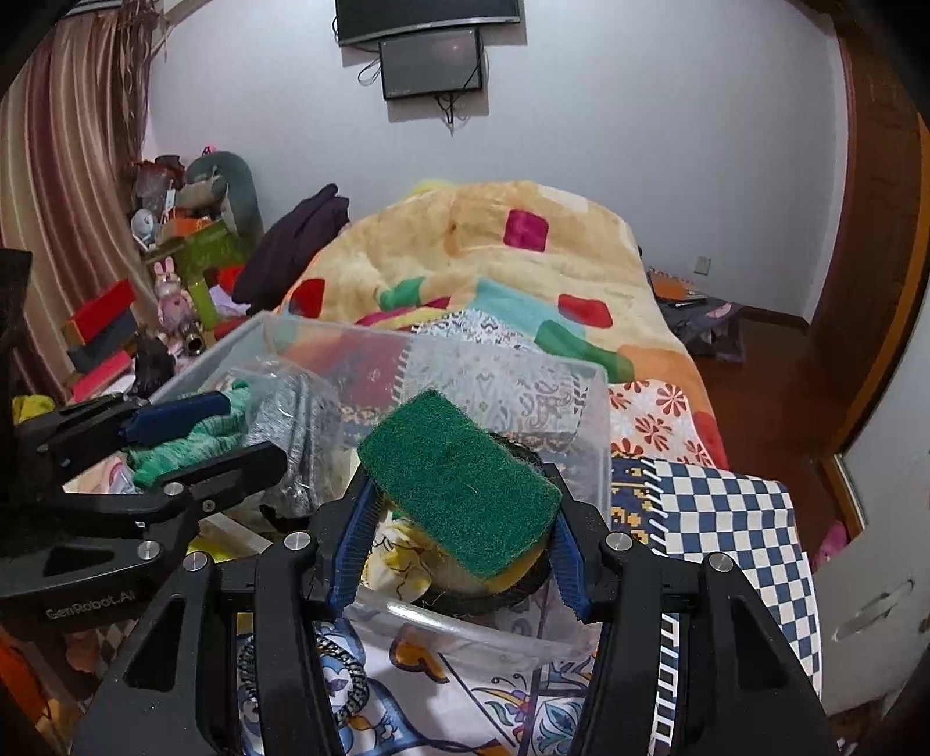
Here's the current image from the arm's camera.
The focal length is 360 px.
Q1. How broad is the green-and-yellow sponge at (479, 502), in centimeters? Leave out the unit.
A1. 3.3

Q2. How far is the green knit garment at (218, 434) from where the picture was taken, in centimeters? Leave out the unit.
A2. 14.0

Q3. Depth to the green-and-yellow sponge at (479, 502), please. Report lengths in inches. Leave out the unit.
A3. 3.7

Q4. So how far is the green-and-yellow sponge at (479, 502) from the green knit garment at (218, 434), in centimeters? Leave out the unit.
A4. 12.6

